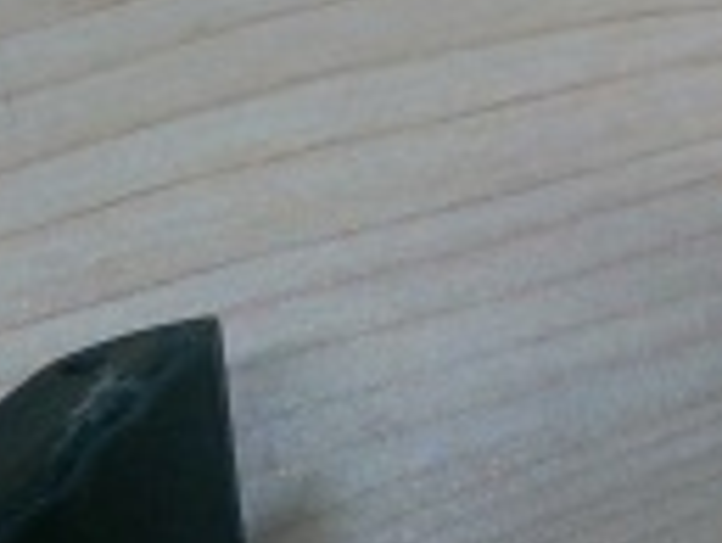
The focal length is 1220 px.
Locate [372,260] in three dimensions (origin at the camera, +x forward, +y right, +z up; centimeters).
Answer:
(11.6, 0.2, 0.1)

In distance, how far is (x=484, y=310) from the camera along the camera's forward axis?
0.364 feet

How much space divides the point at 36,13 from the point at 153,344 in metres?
0.064

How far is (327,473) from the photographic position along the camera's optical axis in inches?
4.19

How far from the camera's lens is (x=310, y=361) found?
0.112 m

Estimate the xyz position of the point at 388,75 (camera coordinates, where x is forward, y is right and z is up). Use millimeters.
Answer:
(126, 3, 20)

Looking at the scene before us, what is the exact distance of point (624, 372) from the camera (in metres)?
0.105

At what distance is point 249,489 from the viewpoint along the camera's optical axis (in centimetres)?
10.7

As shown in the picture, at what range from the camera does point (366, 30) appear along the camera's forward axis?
0.425 feet

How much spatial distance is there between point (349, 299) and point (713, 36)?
46mm

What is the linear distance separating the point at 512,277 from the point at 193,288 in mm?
29

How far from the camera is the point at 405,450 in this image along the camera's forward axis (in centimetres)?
10.6

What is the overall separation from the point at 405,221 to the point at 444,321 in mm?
12

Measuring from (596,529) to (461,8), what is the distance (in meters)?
0.058

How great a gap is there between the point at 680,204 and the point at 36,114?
0.065 meters

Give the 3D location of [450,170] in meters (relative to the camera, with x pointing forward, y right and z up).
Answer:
(0.119, 0.009, 0.010)

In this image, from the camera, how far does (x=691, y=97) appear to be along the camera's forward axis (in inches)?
4.63

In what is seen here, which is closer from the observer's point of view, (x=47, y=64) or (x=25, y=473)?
(x=25, y=473)

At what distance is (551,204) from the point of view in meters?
0.115
